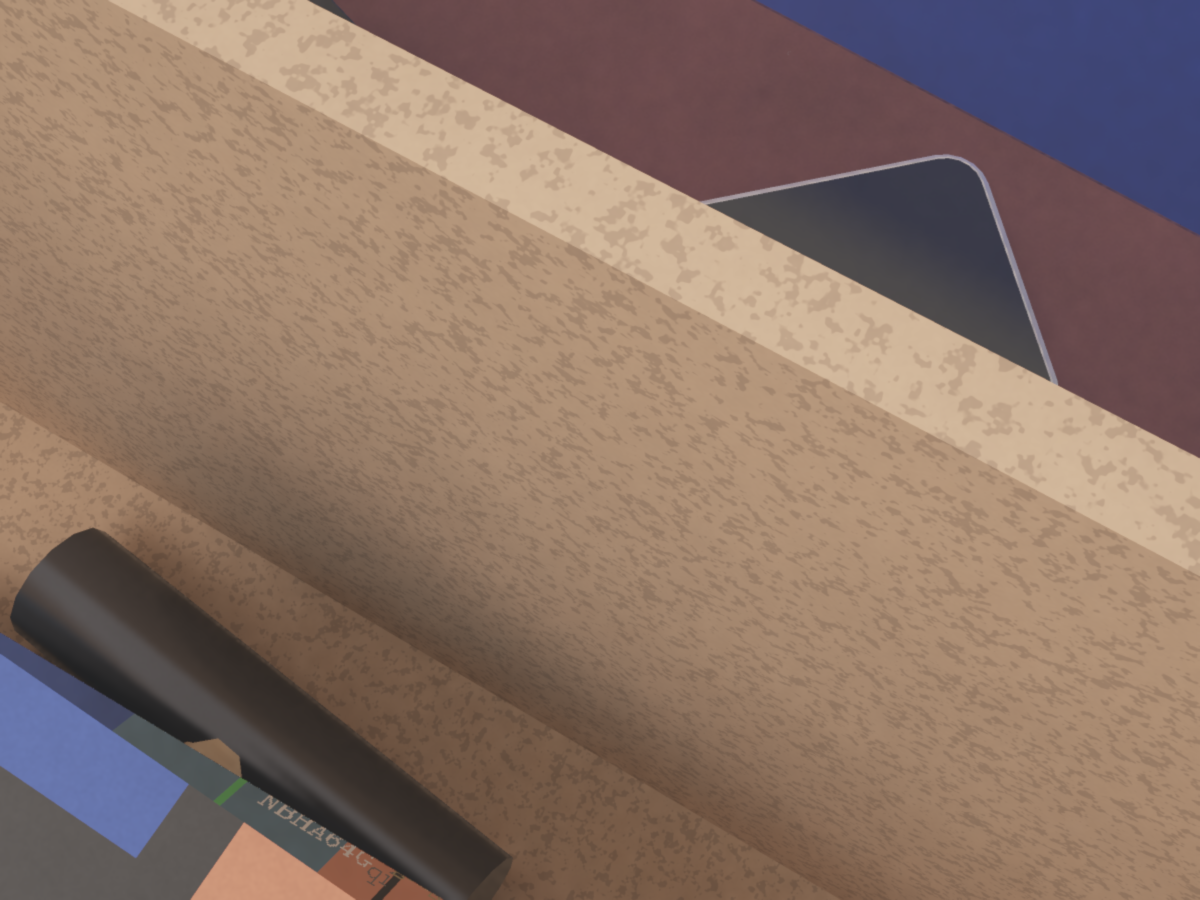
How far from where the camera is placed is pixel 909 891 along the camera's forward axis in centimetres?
32.3

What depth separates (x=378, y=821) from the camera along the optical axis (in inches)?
13.47

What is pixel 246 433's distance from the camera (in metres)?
0.305

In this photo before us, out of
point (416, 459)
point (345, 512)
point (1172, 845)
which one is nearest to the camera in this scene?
point (1172, 845)

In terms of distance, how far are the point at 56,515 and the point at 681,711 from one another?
163mm

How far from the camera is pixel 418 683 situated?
1.245ft

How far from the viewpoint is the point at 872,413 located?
16.8cm

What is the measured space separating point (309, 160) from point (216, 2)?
0.060 feet

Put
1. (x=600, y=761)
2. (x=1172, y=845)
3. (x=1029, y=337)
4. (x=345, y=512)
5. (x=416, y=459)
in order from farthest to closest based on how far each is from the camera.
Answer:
(x=1029, y=337)
(x=600, y=761)
(x=345, y=512)
(x=416, y=459)
(x=1172, y=845)

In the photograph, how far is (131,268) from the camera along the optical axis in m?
0.260

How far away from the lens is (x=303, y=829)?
33.4 cm

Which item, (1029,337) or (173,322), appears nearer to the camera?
(173,322)

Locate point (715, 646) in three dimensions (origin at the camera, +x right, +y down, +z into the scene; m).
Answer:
(0.017, 0.028, 0.260)

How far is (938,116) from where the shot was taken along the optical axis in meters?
0.435

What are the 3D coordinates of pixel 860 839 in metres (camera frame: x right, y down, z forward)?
(0.045, 0.067, 0.310)

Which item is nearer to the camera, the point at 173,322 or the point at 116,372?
the point at 173,322

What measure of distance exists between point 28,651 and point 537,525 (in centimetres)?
14.5

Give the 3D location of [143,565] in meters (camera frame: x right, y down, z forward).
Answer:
(-0.094, 0.024, 0.372)

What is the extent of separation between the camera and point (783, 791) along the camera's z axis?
1.021 feet

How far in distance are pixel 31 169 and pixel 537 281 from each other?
9.6cm

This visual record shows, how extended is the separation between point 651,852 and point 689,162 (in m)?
0.164

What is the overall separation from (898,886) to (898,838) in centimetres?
3.3

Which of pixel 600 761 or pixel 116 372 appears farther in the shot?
pixel 600 761
